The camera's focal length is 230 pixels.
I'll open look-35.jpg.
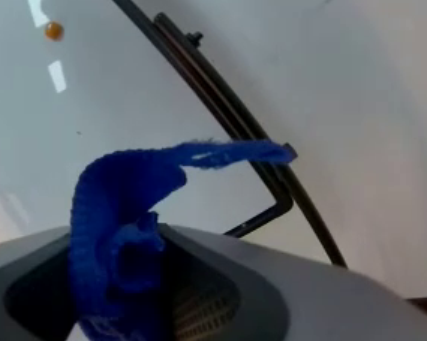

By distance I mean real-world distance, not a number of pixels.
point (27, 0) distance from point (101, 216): 0.448 m
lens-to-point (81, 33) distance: 0.267 m
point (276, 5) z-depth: 0.270 m
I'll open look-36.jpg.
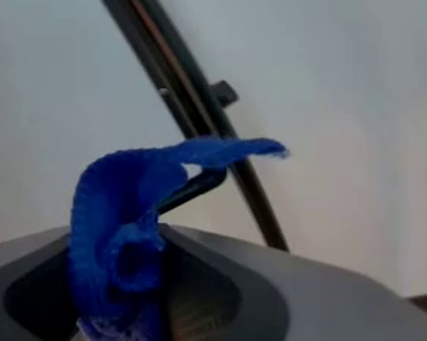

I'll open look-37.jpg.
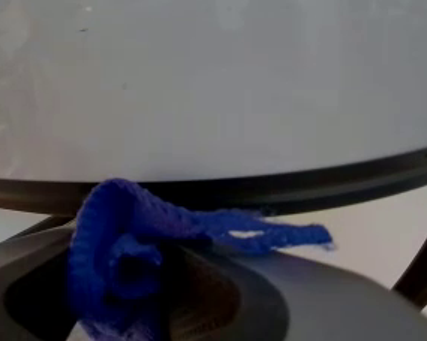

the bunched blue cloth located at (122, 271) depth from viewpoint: 0.093 m
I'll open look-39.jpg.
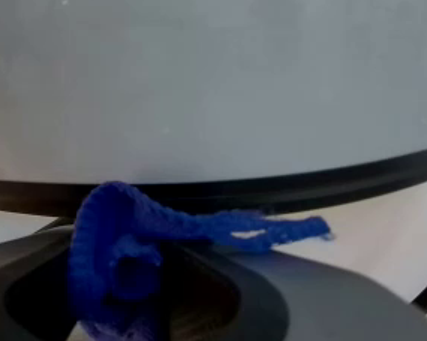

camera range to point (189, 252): 0.089 m
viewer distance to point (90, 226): 0.078 m
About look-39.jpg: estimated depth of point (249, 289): 0.070 m
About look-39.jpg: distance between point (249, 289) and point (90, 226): 0.058 m
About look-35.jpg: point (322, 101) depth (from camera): 0.312 m
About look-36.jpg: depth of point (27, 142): 0.173 m
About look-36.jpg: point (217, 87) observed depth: 0.191 m
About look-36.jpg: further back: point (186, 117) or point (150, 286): Point (186, 117)
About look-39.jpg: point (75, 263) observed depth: 0.075 m
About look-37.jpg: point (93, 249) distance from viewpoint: 0.081 m
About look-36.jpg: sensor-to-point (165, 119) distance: 0.199 m
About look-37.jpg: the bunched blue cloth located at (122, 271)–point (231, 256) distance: 0.046 m
